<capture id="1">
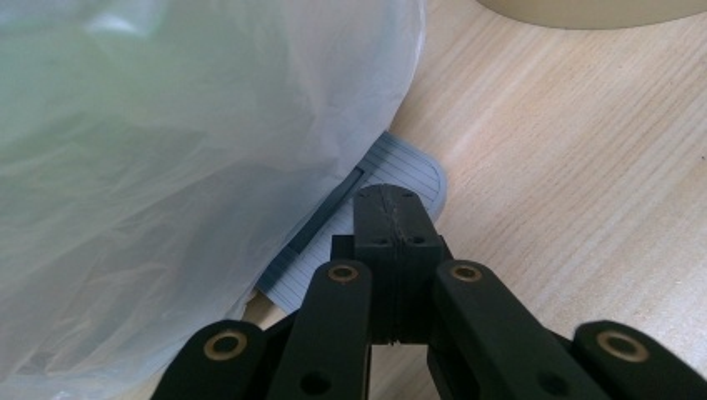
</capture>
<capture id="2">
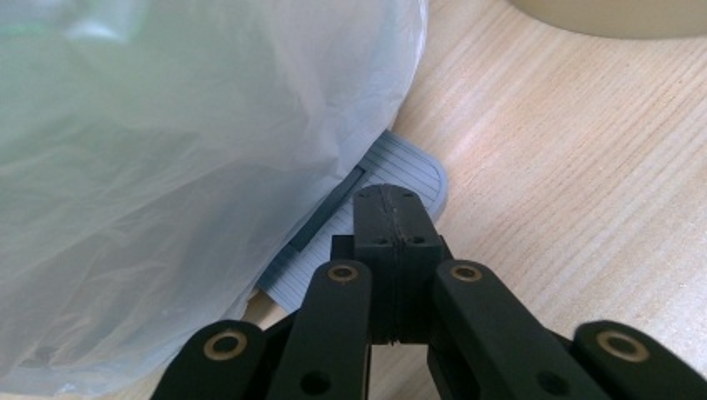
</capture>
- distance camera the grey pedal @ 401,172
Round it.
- 0.12 m
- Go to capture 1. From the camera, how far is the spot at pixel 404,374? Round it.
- 0.11 m
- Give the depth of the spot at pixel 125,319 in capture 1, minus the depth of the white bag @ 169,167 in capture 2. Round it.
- 0.03 m
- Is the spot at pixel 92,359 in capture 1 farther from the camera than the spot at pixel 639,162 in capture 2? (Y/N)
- N
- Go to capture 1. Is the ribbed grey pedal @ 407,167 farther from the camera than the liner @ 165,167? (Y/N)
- Y
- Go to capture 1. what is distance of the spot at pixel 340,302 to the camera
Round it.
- 0.06 m
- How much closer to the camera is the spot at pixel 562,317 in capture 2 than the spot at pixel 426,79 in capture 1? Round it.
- 0.05 m
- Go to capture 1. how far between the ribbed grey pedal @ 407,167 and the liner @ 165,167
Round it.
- 0.09 m
